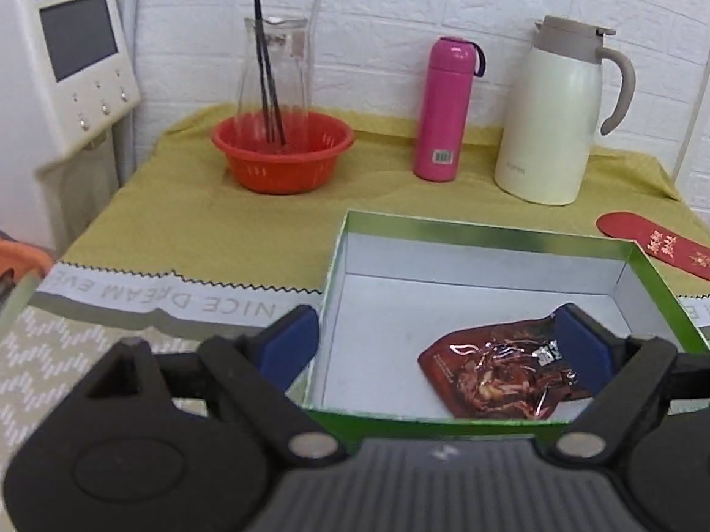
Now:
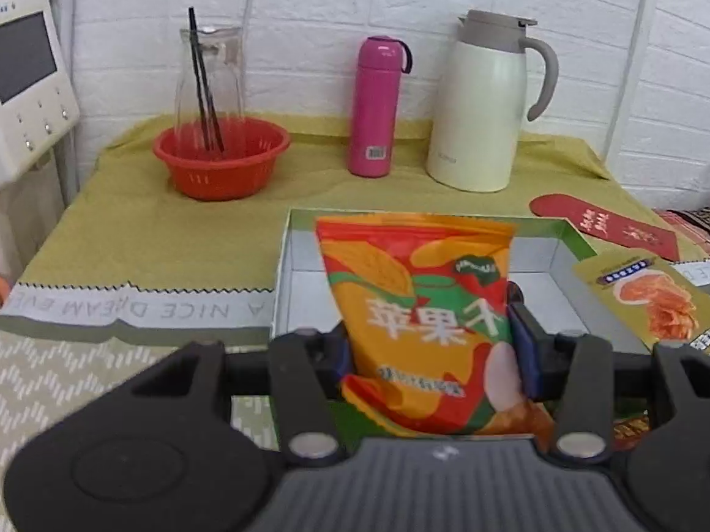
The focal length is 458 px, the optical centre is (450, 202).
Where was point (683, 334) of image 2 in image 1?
out of view
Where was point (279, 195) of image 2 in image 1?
[339, 194]
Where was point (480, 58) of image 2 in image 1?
[555, 66]
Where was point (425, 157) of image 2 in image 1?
[493, 165]
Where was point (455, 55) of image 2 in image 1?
[530, 61]
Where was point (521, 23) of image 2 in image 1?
[599, 32]
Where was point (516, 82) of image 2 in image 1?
[591, 94]
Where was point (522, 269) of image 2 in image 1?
[584, 290]
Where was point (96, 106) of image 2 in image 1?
[157, 90]
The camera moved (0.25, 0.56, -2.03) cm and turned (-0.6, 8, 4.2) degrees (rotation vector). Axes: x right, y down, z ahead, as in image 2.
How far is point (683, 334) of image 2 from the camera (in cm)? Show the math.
Same point in image 1: out of view, so can't triangulate
Estimated depth ≈ 18.9 cm
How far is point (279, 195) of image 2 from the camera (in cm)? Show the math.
Same point in image 1: (339, 194)
Lens distortion: too large to triangulate
Estimated depth ≈ 55.4 cm
